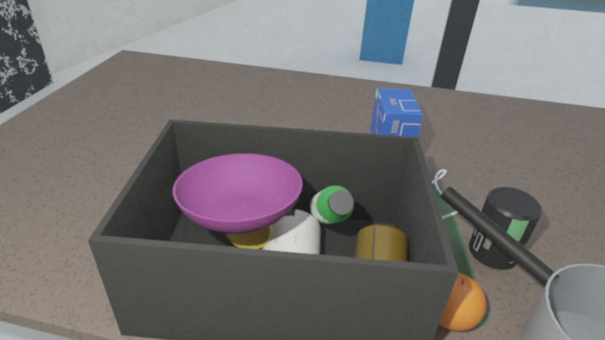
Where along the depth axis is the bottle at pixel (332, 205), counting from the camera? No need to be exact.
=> 51 cm.
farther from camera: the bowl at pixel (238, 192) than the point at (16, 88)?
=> No.
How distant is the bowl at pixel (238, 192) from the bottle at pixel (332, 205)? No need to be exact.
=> 15 cm.
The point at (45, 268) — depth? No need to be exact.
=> 62 cm.
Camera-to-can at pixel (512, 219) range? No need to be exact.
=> 59 cm.
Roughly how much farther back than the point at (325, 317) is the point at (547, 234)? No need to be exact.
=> 24 cm.
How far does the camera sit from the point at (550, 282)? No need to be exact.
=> 52 cm.
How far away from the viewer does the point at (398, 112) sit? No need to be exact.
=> 69 cm.
